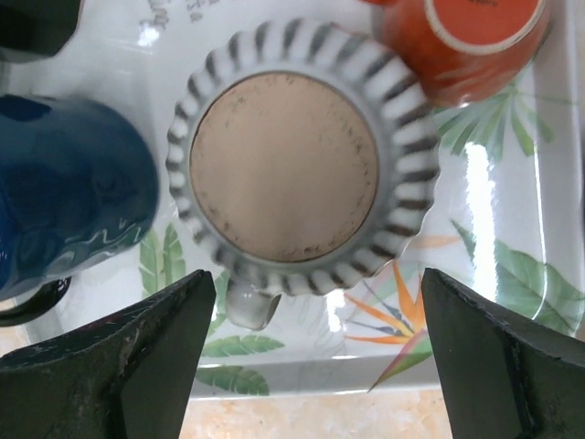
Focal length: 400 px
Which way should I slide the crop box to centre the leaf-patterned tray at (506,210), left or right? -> right
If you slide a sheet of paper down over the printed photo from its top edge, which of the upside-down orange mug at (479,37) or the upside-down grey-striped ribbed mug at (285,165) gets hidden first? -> the upside-down orange mug
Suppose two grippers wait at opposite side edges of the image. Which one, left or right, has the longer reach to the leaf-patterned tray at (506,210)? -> left
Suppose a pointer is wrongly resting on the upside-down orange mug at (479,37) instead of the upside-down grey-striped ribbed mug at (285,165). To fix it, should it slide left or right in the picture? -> left
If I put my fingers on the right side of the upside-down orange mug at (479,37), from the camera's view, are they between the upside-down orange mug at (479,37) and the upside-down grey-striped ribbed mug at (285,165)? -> no
